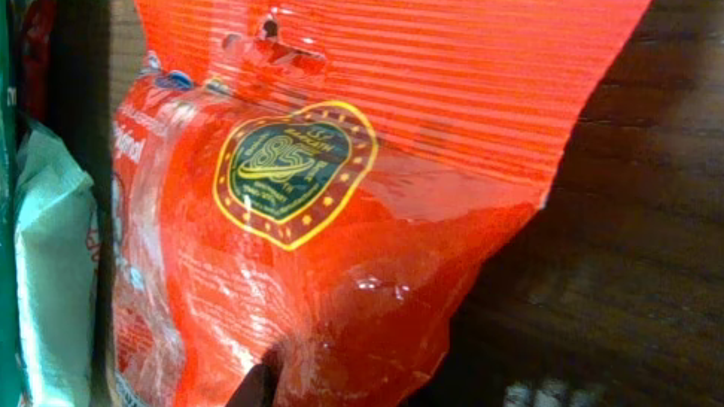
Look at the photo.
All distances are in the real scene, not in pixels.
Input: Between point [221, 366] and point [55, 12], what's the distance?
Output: approx. 201 mm
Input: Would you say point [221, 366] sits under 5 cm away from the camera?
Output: no
